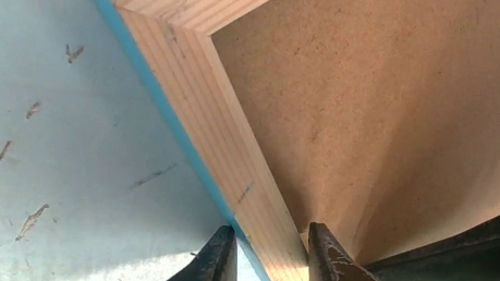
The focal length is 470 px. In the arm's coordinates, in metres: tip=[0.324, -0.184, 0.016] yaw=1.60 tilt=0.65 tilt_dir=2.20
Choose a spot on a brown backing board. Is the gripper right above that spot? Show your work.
Brown backing board: pixel (444, 72)
Where the gripper would land: (271, 227)
Gap right in the picture ≈ 0.071 m
Gap up in the picture ≈ 0.039 m
Picture right, in the arm's axes = (cos(yaw), sin(yaw)) = (cos(1.60), sin(1.60)) = (-0.029, 1.000)
Picture up, in the arm's axes = (-sin(yaw), cos(yaw)) = (-1.000, -0.029)
Move = gap right · picture right + gap up · picture up = 0.071 · (-0.029, 1.000) + 0.039 · (-1.000, -0.029) = (-0.041, 0.070) m
Target = tip + move = (0.324, -0.184) + (-0.041, 0.070) = (0.283, -0.114) m
Distance to move = √((-0.041)² + 0.070²) = 0.081 m
Lined up (within 0.02 m)? 0.081 ≥ 0.02, so no
